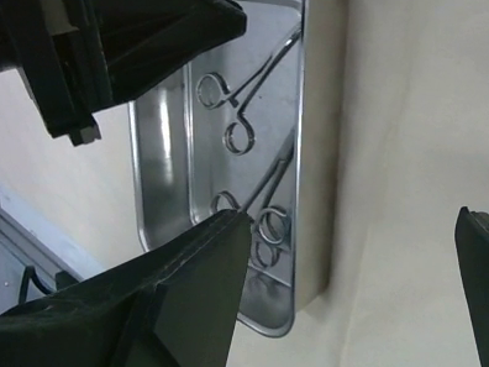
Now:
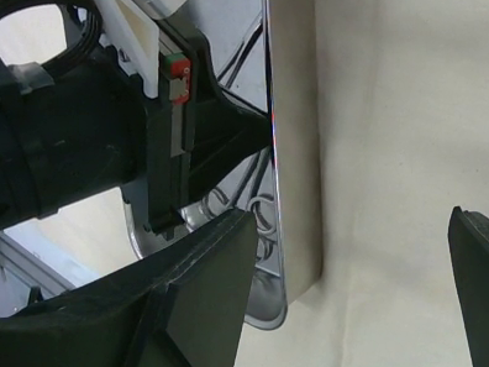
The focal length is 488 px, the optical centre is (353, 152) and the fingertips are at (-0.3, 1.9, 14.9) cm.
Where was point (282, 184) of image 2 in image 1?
[300, 195]
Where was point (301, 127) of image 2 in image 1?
[322, 146]
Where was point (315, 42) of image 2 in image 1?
[344, 67]
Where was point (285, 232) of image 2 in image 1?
[299, 244]
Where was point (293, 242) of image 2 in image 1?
[304, 254]
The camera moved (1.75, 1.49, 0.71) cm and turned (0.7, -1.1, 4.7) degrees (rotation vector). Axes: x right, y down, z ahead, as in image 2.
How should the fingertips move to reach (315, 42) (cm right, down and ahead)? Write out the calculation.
Match in image 1: (344, 67)
Lens distortion: small
Corrected for the turn = (344, 67) rotated by (-0.7, 1.1, -4.7) degrees = (347, 74)
Shift in x = 347 - 315 = 32 px
Pixels from centre = 347 - 353 = -6 px
Depth = (focal length * move right - pixels from centre * move ahead) / shift = (488 * 1.75 - (-6) * 0.71) / 32 = (854 - (-4.26)) / 32 = 858.26 / 32 = 26.8 cm
Right of the camera = (x - centre x) * depth / focal length = (315 - 353) * 26.8 / 488 = -2.1 cm
Down from the camera = (y - centre y) * depth / focal length = (42 - 152) * 26.8 / 488 = -6.0 cm
Offset = (right, down, depth) - fingertips = (-2.1, -6.0, 26.8) - (-0.3, 1.9, 14.9) = (-1.8, -7.9, 11.9) cm
Between the fingers? no
